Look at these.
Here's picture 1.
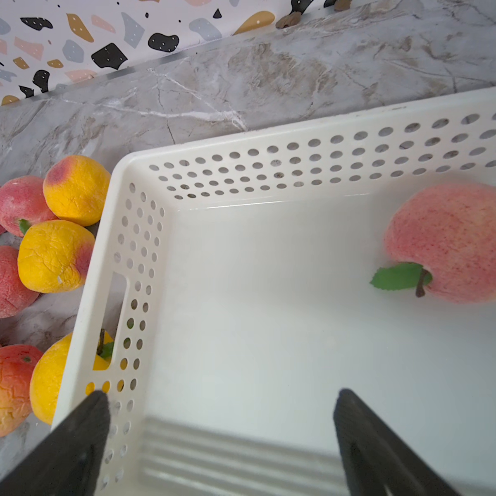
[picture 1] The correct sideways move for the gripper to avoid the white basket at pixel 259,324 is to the left.
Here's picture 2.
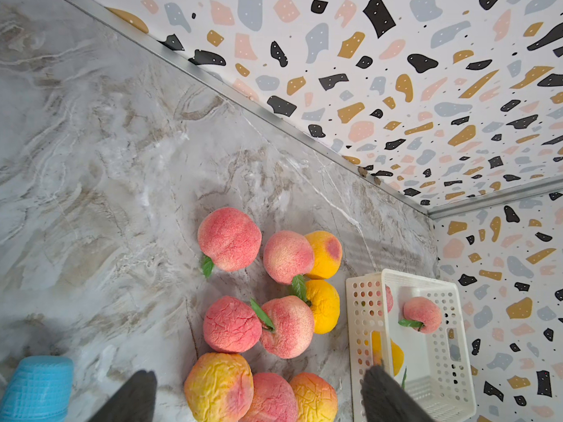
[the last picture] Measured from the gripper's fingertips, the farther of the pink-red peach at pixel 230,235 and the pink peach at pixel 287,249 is the pink peach.
